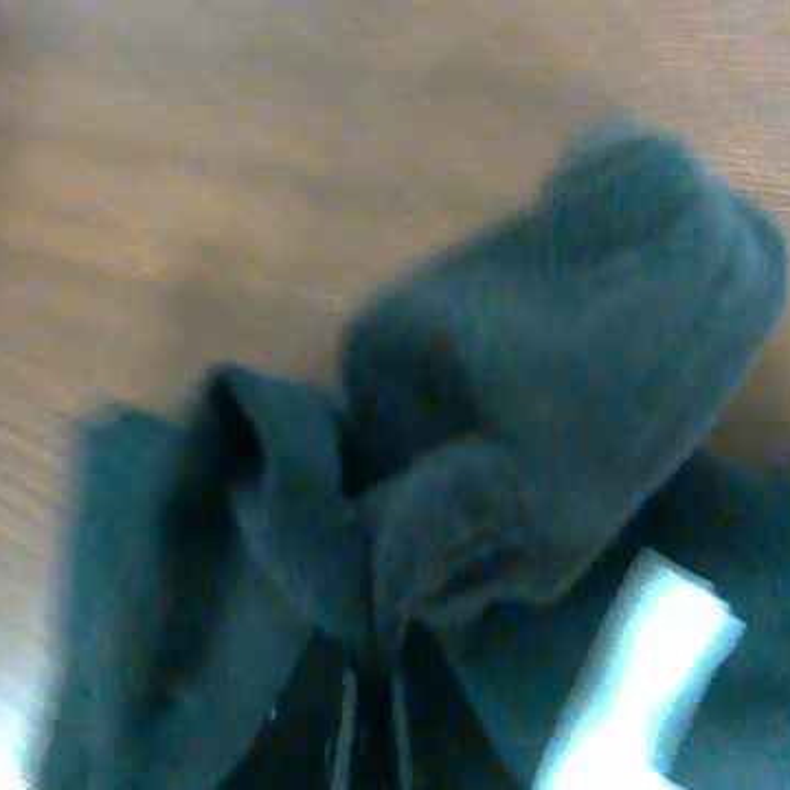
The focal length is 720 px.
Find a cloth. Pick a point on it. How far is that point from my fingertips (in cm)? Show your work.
Where the fingertips would meet: pixel (369, 654), depth: about 9.5 cm
Cloth: pixel (404, 503), depth: about 16.9 cm
Ahead = object depth - fingertip depth = 16.9 - 9.5 = 7.4 cm
Right of the fingertips: about 0.8 cm
Down from the fingertips: about -0.9 cm
Total distance = sqrt(ahead^2 + right^2 + down^2) = sqrt(7.4^2 + 0.8^2 + (-0.9)^2) = 7.5 cm
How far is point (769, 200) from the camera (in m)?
0.173
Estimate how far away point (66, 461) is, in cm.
24.8
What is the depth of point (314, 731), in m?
0.063
